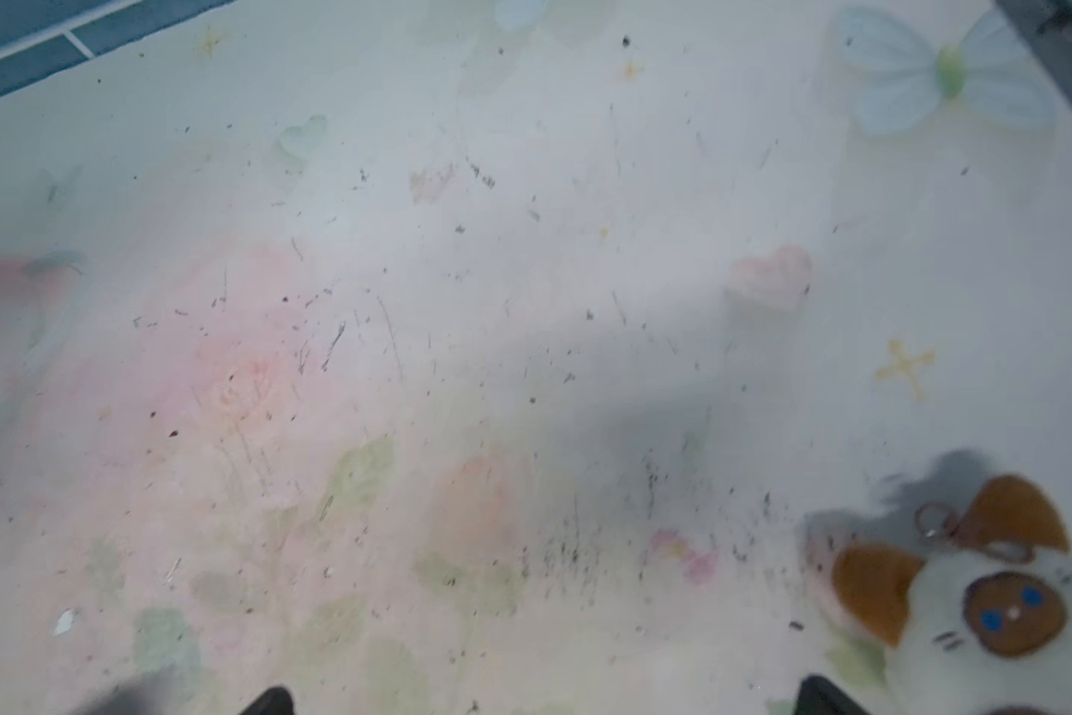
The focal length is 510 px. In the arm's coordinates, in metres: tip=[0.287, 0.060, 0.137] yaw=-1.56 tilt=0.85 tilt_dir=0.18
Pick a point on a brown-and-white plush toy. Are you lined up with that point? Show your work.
Brown-and-white plush toy: at (1007, 633)
Going straight down, the gripper lands at: (591, 663)
Error right in the picture: about 0.135 m
Error up in the picture: about 0.011 m
Picture right, in the arm's axes = (cos(yaw), sin(yaw)) = (cos(-1.56), sin(-1.56)) = (0.011, -1.000)
Picture up, in the arm's axes = (-sin(yaw), cos(yaw)) = (1.000, 0.011)
Move = error right * picture right + error up * picture up = 0.135 * (0.011, -1.000) + 0.011 * (1.000, 0.011) = (0.012, -0.135) m
Target = tip + move = (0.287, 0.060) + (0.012, -0.135) = (0.299, -0.075) m
Length of the move = sqrt(0.012^2 + (-0.135)^2) = 0.136 m
Lined up (within 0.02 m)? 0.136 >= 0.02, so no
